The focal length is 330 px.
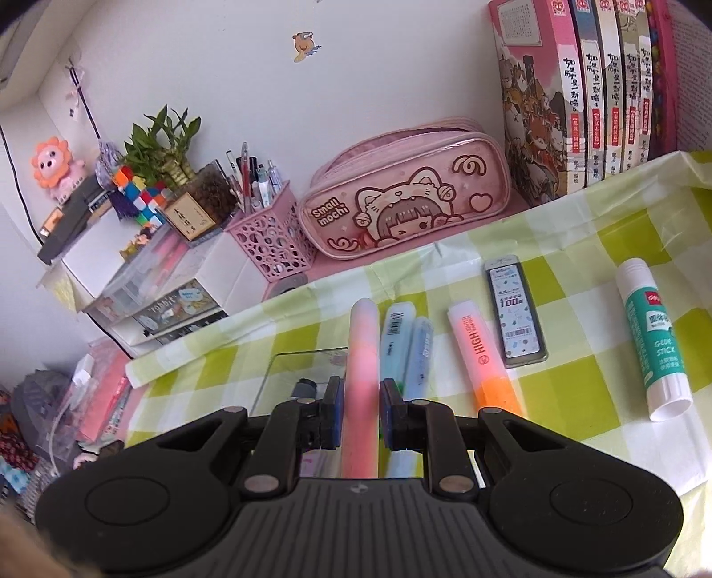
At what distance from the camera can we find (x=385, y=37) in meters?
0.266

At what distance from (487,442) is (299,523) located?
0.053m

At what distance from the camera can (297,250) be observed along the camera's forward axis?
1.296ft

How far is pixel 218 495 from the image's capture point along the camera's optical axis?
51 mm

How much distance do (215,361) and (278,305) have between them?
11.5 cm

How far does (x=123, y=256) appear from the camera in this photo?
0.334m

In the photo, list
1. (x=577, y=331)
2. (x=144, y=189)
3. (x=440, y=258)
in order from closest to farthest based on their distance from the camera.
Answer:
(x=577, y=331)
(x=440, y=258)
(x=144, y=189)

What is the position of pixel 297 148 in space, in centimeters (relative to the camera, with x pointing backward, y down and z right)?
(-36.9, -19.8, -7.6)

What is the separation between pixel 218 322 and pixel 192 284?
0.165 ft

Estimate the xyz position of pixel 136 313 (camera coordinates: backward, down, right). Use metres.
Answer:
(-0.361, 0.006, -0.288)

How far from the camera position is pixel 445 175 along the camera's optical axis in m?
0.295

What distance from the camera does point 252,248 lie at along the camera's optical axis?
1.302 feet

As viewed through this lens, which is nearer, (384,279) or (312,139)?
(384,279)

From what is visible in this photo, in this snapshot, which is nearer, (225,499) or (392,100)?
(225,499)

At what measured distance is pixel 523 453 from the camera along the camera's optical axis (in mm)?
63

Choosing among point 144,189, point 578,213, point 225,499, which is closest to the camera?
point 225,499

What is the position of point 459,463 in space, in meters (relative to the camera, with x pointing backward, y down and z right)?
(-0.064, 0.033, 0.022)

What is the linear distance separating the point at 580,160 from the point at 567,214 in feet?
0.151

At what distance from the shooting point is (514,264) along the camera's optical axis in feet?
0.842

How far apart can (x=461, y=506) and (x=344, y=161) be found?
351 millimetres

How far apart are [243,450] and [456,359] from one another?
18.0 centimetres

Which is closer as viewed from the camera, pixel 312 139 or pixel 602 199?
pixel 602 199

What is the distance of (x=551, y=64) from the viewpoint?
15.6 centimetres
